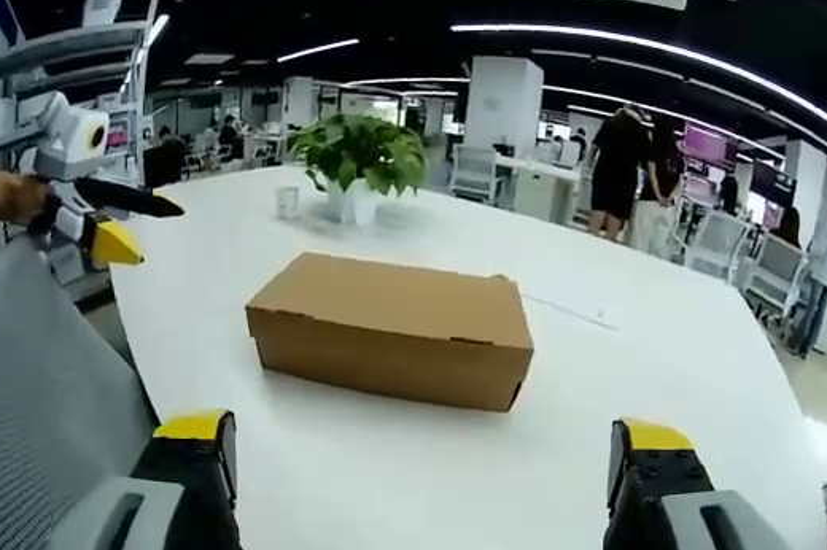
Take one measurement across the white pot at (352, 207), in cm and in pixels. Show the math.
True size ≈ 13.8 cm
Edge pixels: (328, 199), (378, 203)
Size in the image = √((378 − 328)² + (203 − 199)²) = 50 px
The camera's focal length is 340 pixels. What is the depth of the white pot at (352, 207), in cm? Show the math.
Distance = focal length × true size / size in the image = 340 × 13.8 / 50 = 93.8 cm
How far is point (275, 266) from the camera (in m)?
0.619
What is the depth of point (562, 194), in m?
3.163
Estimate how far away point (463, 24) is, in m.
3.565
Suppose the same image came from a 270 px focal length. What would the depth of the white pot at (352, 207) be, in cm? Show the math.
Distance = focal length × true size / size in the image = 270 × 13.8 / 50 = 74.5 cm
